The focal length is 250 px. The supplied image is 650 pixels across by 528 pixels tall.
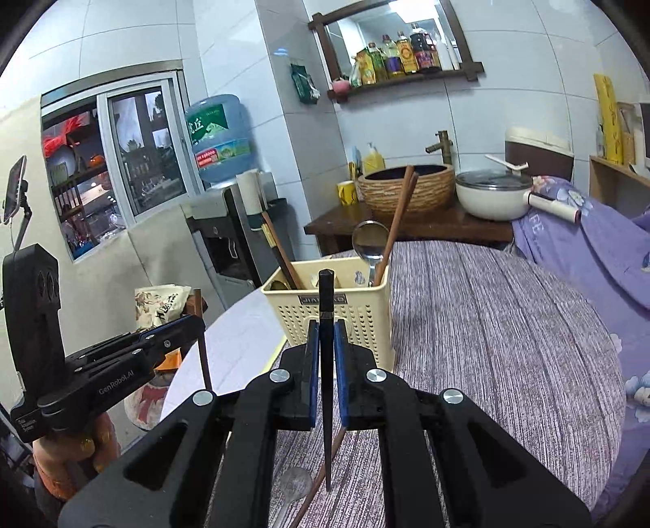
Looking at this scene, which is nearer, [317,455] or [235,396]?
[235,396]

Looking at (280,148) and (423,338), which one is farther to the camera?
(280,148)

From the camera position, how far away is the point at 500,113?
72.8 cm

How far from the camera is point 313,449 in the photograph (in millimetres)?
231

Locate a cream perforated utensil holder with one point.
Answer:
[337,309]

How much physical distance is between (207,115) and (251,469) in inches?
43.59

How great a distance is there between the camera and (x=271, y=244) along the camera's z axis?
0.33 metres

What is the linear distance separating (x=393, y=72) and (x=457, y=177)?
57.5 cm

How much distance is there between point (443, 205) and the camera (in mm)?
815

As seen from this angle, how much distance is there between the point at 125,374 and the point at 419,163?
1.25 meters

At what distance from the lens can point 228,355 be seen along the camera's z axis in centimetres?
41.5

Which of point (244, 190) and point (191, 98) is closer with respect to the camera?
point (244, 190)

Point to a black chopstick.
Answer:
(326,366)

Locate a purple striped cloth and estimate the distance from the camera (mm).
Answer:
(488, 333), 310 mm

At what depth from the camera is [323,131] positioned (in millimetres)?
1098

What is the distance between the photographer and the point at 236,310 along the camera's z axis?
55.2cm

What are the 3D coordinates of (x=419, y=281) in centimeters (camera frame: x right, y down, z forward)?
(19.6, 3.9, 48.8)

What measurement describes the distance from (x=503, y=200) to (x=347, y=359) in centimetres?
72.6

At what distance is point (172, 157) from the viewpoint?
103.0cm

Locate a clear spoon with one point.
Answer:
(295, 487)

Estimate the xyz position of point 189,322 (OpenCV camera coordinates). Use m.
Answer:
(-0.103, 0.046, 0.169)
